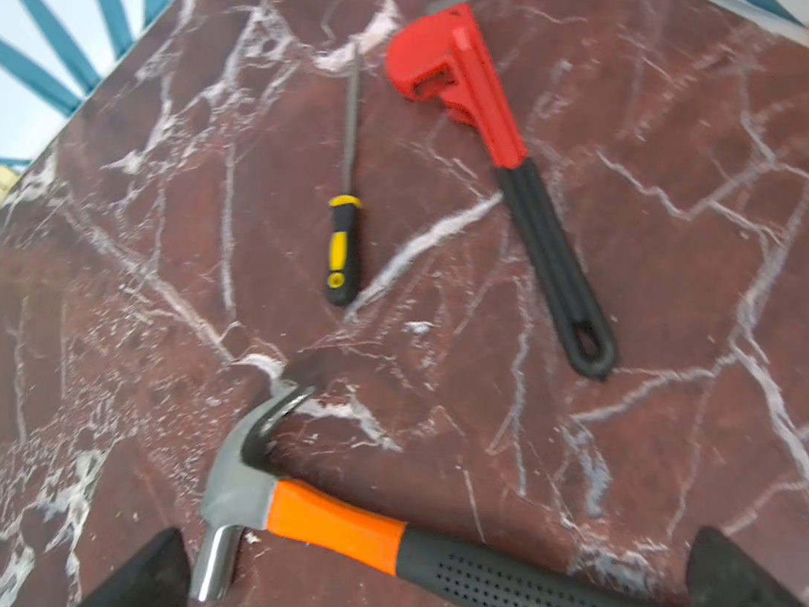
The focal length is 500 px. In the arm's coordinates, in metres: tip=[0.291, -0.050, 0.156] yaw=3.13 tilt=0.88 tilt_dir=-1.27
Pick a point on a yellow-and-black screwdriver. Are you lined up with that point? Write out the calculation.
Yellow-and-black screwdriver: pixel (342, 246)
Going straight down, the gripper lands at: (549, 508)
Error right in the picture ≈ -0.102 m
Error up in the picture ≈ 0.124 m
Picture right, in the arm's axes = (cos(yaw), sin(yaw)) = (cos(3.13), sin(3.13)) = (-1.000, 0.012)
Picture up, in the arm's axes = (-sin(yaw), cos(yaw)) = (-0.012, -1.000)
Move = error right × picture right + error up × picture up = -0.102 × (-1.000, 0.012) + 0.124 × (-0.012, -1.000) = (0.101, -0.125) m
Goal = tip + move = (0.291, -0.050) + (0.101, -0.125) = (0.392, -0.175) m
Distance to move = √(0.101² + (-0.125)²) = 0.161 m
Lined up (within 0.02 m)? 0.161 ≥ 0.02, so no
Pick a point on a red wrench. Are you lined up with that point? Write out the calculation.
Red wrench: pixel (458, 69)
Going straight down, the gripper lands at: (549, 508)
Error right in the picture ≈ -0.029 m
Error up in the picture ≈ 0.211 m
Picture right, in the arm's axes = (cos(yaw), sin(yaw)) = (cos(3.13), sin(3.13)) = (-1.000, 0.012)
Picture up, in the arm's axes = (-sin(yaw), cos(yaw)) = (-0.012, -1.000)
Move = error right × picture right + error up × picture up = -0.029 × (-1.000, 0.012) + 0.211 × (-0.012, -1.000) = (0.026, -0.211) m
Goal = tip + move = (0.291, -0.050) + (0.026, -0.211) = (0.317, -0.261) m
Distance to move = √(0.026² + (-0.211)²) = 0.213 m
Lined up (within 0.02 m)? 0.213 ≥ 0.02, so no
